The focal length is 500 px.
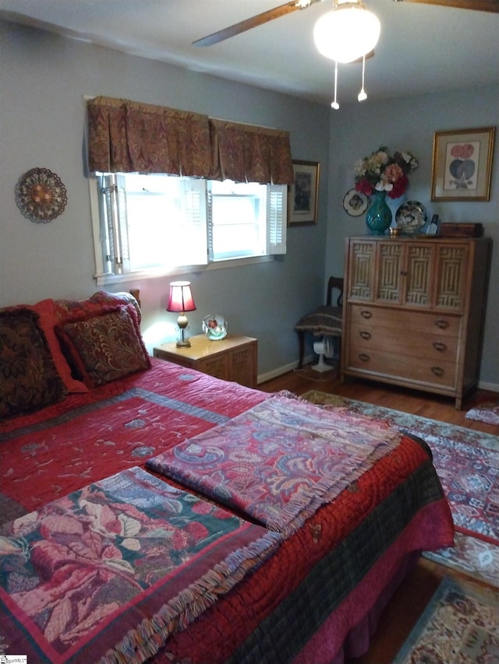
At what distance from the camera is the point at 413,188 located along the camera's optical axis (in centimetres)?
431

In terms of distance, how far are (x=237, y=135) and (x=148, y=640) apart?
10.9 ft

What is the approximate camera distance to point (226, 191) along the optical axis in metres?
3.92

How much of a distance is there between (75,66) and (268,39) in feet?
3.53

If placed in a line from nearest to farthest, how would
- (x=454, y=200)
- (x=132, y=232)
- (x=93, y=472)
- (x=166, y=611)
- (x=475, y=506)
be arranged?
(x=166, y=611), (x=93, y=472), (x=475, y=506), (x=132, y=232), (x=454, y=200)

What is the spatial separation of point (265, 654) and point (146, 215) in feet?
9.08

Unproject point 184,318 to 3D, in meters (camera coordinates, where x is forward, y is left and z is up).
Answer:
(3.39, 0.44, 0.09)

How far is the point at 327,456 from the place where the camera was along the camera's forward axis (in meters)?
1.77

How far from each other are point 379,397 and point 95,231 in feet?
8.35

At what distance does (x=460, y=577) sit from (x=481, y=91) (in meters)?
3.48

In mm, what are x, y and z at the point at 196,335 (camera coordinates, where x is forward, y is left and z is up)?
(3725, 392, -23)

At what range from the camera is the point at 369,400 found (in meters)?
4.04

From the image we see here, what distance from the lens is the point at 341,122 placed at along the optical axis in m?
4.64

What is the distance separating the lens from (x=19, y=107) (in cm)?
256

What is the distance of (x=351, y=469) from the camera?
67.1 inches

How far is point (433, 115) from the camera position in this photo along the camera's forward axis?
13.5ft

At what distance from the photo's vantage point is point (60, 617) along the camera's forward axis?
3.55 ft

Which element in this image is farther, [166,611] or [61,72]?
[61,72]

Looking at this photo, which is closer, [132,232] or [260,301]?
[132,232]

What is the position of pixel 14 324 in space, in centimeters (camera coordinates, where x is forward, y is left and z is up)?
(228, 107, 3)

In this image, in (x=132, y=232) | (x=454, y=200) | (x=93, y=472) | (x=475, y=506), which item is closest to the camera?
(x=93, y=472)

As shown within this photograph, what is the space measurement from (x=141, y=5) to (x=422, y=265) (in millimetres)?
2574
